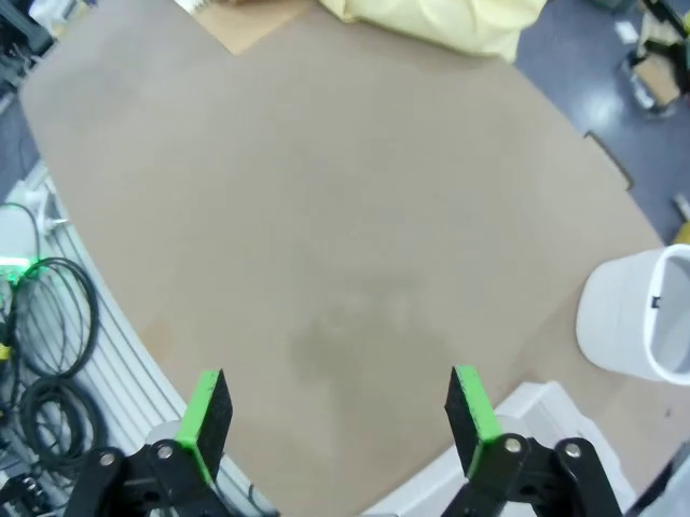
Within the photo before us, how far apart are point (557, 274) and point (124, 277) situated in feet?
1.730

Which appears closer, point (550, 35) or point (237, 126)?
point (237, 126)

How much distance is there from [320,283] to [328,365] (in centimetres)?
9.0

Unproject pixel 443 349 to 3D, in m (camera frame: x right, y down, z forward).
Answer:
(0.108, 0.087, 0.411)

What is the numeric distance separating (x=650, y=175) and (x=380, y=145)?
159.4 centimetres

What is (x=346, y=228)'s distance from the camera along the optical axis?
0.431 m

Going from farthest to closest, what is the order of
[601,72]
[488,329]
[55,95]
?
[601,72] → [55,95] → [488,329]

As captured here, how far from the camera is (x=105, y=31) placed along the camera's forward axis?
49.2 cm

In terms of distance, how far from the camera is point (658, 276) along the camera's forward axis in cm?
27.3

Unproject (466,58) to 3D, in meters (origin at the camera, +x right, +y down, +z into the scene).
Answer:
(0.159, -0.275, 0.444)

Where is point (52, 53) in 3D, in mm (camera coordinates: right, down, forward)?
(-546, -404, 501)

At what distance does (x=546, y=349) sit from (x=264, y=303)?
1.067 ft

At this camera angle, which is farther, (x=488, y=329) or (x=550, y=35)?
(x=550, y=35)

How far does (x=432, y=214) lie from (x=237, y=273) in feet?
0.751

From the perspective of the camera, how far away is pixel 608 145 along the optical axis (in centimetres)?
133.7

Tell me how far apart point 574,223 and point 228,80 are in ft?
1.557

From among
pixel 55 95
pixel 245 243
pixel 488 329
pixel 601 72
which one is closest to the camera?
pixel 488 329

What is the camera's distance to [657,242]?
40.6 cm

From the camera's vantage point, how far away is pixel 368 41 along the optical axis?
45.3 cm

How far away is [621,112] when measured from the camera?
1346 millimetres

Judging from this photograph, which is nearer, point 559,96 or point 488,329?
point 488,329

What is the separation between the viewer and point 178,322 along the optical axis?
0.431 meters

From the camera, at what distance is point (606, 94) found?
1.359 meters
